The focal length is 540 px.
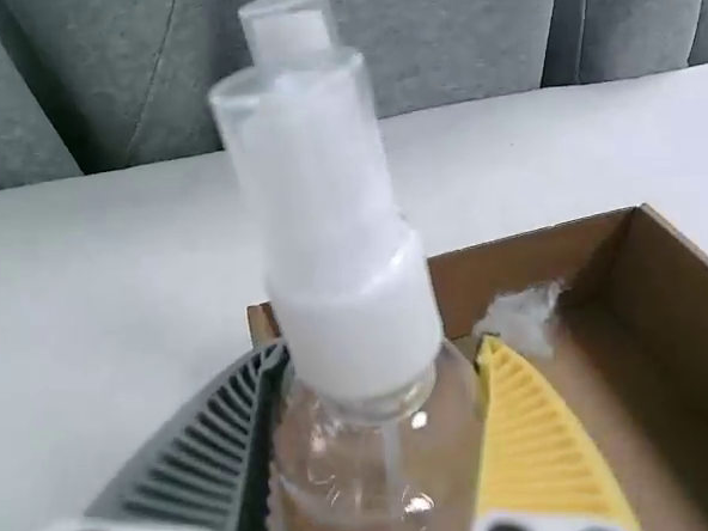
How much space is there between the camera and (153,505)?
0.266 feet

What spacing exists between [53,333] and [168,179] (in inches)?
4.79

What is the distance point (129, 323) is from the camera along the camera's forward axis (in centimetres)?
24.1

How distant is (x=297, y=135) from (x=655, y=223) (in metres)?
0.168

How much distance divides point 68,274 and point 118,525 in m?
0.223

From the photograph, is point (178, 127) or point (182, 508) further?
point (178, 127)

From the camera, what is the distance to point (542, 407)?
0.103 meters

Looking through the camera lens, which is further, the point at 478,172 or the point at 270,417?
the point at 478,172

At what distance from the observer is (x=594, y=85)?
389 mm

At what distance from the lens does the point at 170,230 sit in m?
0.291

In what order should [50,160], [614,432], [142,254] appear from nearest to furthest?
[614,432] < [142,254] < [50,160]

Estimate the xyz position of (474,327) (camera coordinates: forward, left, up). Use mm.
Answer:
(221, -49, -25)

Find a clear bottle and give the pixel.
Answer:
[367,471]

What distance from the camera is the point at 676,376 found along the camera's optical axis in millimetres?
202

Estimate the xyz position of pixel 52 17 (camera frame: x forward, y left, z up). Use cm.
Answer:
(29.0, 16.1, 13.3)

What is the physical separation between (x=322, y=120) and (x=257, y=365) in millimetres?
60

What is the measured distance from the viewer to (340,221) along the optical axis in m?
0.089

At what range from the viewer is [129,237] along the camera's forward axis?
0.288 metres
